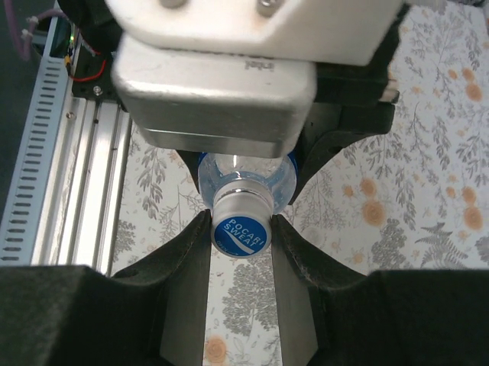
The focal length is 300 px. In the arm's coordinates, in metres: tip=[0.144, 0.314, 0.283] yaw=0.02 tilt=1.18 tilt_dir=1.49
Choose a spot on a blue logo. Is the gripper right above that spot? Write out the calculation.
Blue logo: pixel (240, 235)
Where the gripper would land: (242, 220)
Offset right in the picture ≈ -0.002 m
Offset up in the picture ≈ -0.009 m
Picture right, in the arm's axes = (cos(yaw), sin(yaw)) = (cos(0.02), sin(0.02)) = (1.000, 0.020)
Picture up, in the arm's axes = (-sin(yaw), cos(yaw)) = (-0.020, 1.000)
Move = offset right · picture right + offset up · picture up = -0.002 · (1.000, 0.020) + (-0.009) · (-0.020, 1.000) = (-0.002, -0.009) m
Target = tip + move = (0.144, 0.314) + (-0.002, -0.009) = (0.142, 0.305) m
Distance to move = √((-0.002)² + (-0.009)²) = 0.009 m
Lined up (within 0.02 m)? 0.009 < 0.02, so yes
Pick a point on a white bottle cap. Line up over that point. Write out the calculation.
White bottle cap: pixel (243, 202)
Where the gripper would land: (242, 220)
Offset right in the picture ≈ -0.002 m
Offset up in the picture ≈ 0.006 m
Picture right, in the arm's axes = (cos(yaw), sin(yaw)) = (cos(0.02), sin(0.02)) = (1.000, 0.020)
Picture up, in the arm's axes = (-sin(yaw), cos(yaw)) = (-0.020, 1.000)
Move = offset right · picture right + offset up · picture up = -0.002 · (1.000, 0.020) + 0.006 · (-0.020, 1.000) = (-0.002, 0.006) m
Target = tip + move = (0.144, 0.314) + (-0.002, 0.006) = (0.142, 0.320) m
Distance to move = √((-0.002)² + 0.006²) = 0.006 m
Lined up before the move (within 0.02 m)? 0.006 < 0.02, so yes
